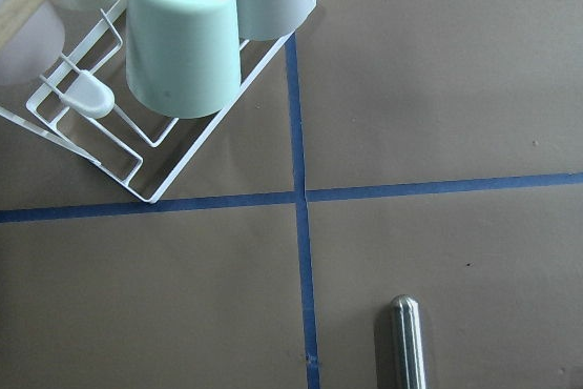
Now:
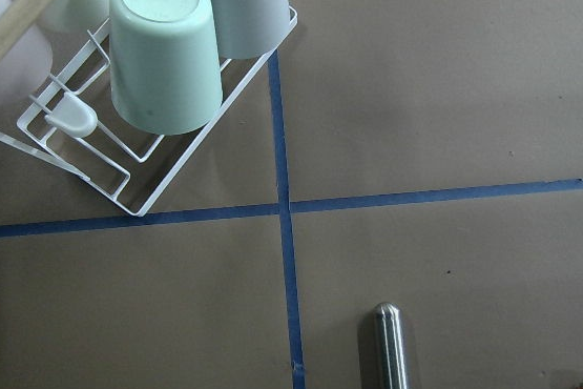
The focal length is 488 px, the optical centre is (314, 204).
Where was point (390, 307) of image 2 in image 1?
[408, 300]
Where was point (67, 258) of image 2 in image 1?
[77, 244]
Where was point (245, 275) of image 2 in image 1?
[259, 265]
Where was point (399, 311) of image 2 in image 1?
[417, 304]
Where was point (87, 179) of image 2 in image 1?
[98, 163]
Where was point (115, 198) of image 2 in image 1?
[126, 183]
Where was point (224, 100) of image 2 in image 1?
[241, 83]
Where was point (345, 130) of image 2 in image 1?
[363, 117]
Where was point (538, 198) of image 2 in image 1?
[561, 190]
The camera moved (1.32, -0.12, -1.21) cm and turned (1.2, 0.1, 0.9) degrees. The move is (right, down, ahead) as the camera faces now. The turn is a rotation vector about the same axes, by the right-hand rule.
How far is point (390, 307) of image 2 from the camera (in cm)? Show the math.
Same point in image 1: (408, 300)
Lens distortion: small
Corrected for the turn = (408, 300) rotated by (-1.2, -0.1, -0.9) degrees = (409, 309)
Parallax in x = 409 − 390 = 19 px
Pixels from centre = 409 − 314 = 95 px
Depth = (focal length × move right − pixels from centre × move ahead) ÷ parallax = (488 × 1.32 − 95 × (-1.21)) ÷ 19 = (644.16 − (-114.95)) ÷ 19 = 759.11 ÷ 19 = 40.0 cm
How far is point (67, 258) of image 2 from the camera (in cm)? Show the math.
Same point in image 1: (77, 244)
Lens distortion: small
Corrected for the turn = (77, 244) rotated by (-1.2, -0.1, -0.9) degrees = (76, 258)
Parallax in x = 76 − 67 = 9 px, too small to triangulate
Depth by eye ≈ 41.0 cm
